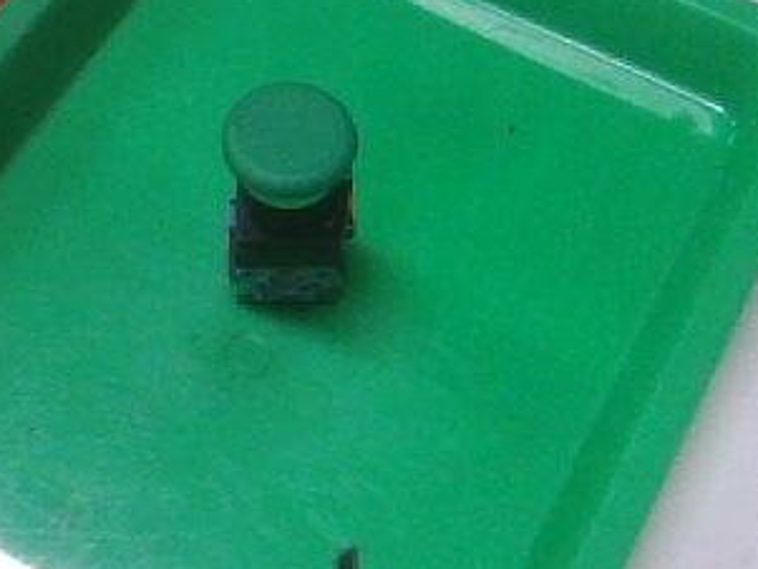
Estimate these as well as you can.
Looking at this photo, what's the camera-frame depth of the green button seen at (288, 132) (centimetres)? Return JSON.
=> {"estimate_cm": 33.8}
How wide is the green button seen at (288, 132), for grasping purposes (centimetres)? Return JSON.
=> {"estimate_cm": 3.6}
